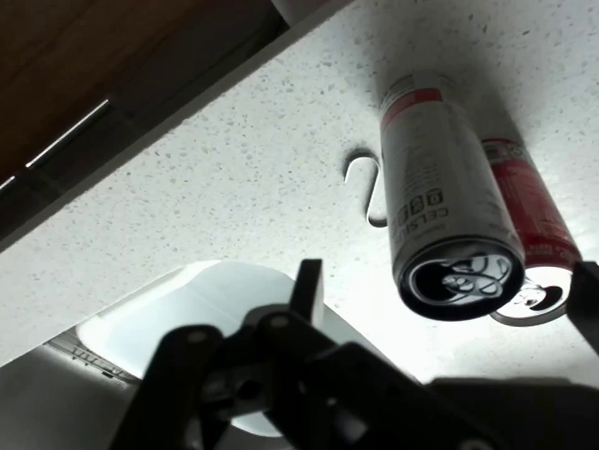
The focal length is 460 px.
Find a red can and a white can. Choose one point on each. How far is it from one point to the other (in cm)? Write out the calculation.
Red can: pixel (536, 307), depth: about 26.1 cm
White can: pixel (455, 244), depth: about 18.2 cm
Offset in the image plane: about 7.4 cm
Depth offset = 26.1 - 18.2 = 7.9 cm
Total distance = sqrt(offset in the image plane^2 + depth offset^2) = sqrt(7.4^2 + 7.9^2) = 10.8 cm
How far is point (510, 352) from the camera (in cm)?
51.6
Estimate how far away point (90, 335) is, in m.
0.540
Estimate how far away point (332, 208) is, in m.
0.368
